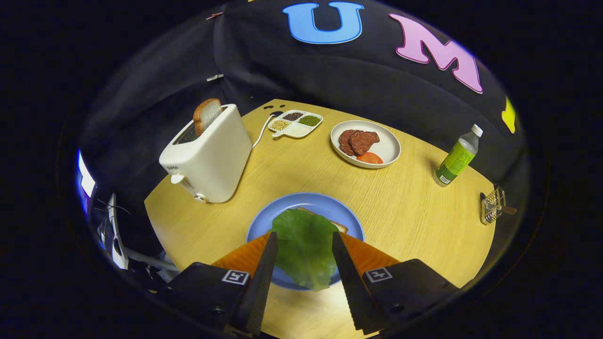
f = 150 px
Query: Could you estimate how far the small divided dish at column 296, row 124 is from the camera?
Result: 477 millimetres.
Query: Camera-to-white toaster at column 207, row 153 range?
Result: 225 millimetres.
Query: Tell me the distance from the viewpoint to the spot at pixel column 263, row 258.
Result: 94 millimetres.
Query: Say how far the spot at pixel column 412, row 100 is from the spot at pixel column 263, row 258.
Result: 619 millimetres.
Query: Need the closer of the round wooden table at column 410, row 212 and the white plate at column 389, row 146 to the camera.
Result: The round wooden table.
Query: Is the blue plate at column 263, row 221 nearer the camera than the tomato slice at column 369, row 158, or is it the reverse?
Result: The blue plate.
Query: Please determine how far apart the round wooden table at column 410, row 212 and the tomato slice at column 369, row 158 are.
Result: 182 millimetres.
